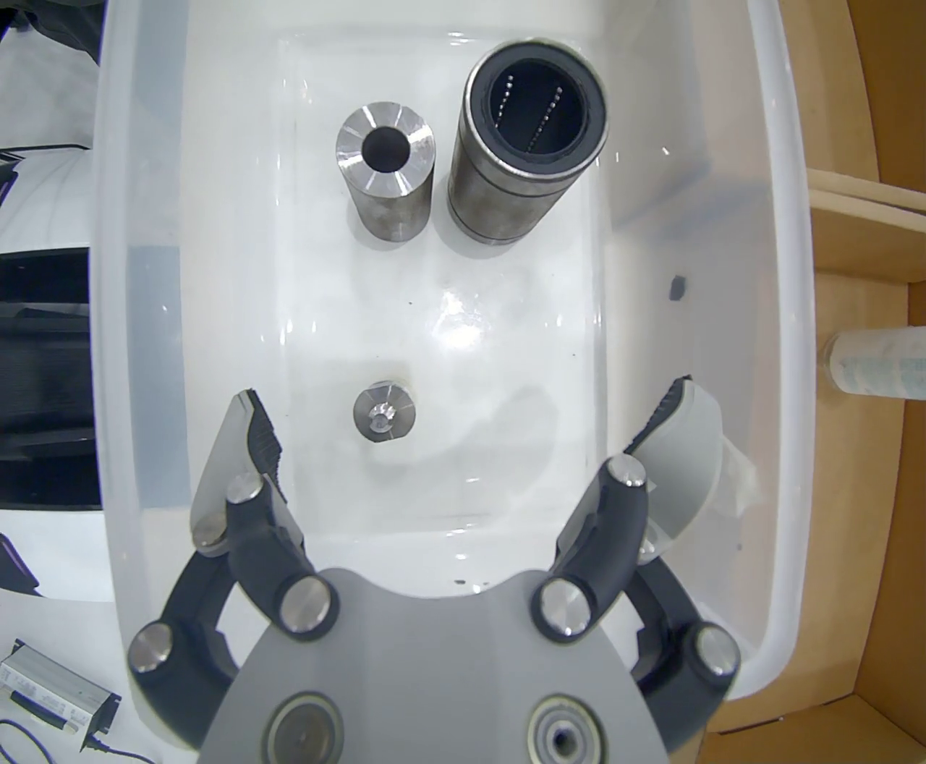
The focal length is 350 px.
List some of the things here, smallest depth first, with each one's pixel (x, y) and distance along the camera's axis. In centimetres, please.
- small metal cylinder: [532, 115], 13.4 cm
- small metal cylinder: [385, 151], 13.4 cm
- small metal cylinder: [385, 411], 13.5 cm
- white plastic bin: [440, 404], 18.5 cm

